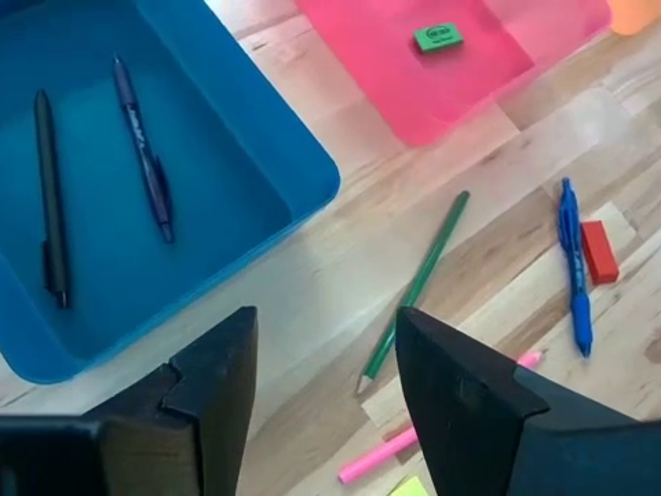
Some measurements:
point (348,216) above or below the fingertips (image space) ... above
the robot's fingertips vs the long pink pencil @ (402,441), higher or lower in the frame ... higher
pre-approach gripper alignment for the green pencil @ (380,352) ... 5cm right, then 11cm down
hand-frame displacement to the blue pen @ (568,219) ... 21cm right, then 4cm down, then 24cm forward
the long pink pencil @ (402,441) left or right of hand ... right
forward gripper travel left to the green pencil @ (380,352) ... 16cm
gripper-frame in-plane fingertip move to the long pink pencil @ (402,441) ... 6cm right, then 15cm down
